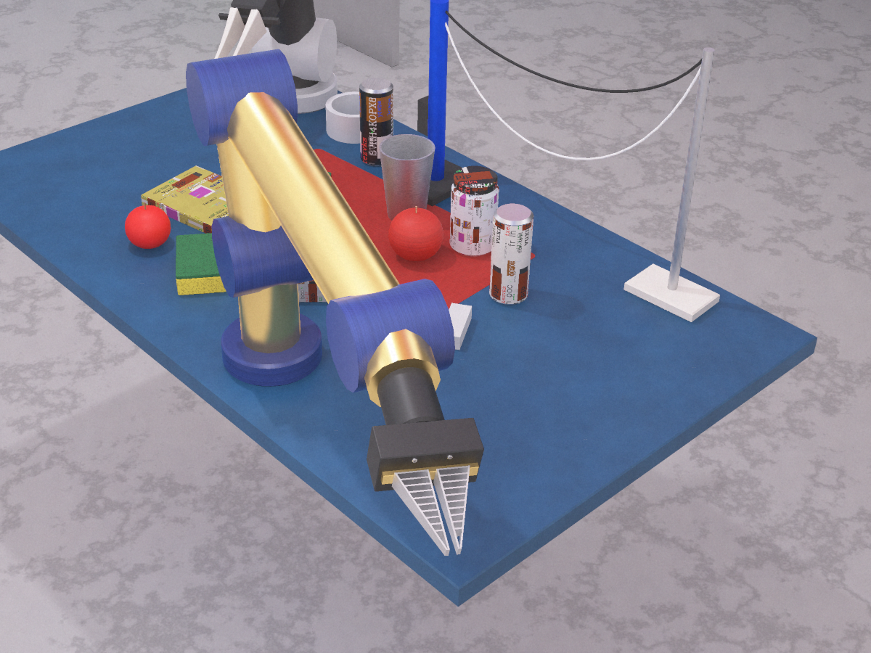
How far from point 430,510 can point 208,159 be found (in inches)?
42.13

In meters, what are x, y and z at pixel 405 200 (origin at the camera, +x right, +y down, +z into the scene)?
(-0.044, -0.185, 1.879)

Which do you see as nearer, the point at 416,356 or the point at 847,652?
the point at 416,356

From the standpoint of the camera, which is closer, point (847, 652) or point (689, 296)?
point (689, 296)

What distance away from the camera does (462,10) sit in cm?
446.1

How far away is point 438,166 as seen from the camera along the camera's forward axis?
1972 millimetres

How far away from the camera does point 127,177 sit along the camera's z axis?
2007 millimetres

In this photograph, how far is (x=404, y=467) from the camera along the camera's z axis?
3.878 ft

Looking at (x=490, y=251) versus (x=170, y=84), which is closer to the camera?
(x=490, y=251)

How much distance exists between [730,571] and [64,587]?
119.8 centimetres

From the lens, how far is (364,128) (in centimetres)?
201.4

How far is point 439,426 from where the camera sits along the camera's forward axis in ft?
3.944

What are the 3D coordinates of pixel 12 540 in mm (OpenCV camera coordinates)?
(-781, 395, 2359)

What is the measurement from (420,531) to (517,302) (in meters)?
0.450

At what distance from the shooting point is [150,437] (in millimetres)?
2598

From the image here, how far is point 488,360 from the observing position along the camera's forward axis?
164.2 cm

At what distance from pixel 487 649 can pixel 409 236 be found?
0.792 metres
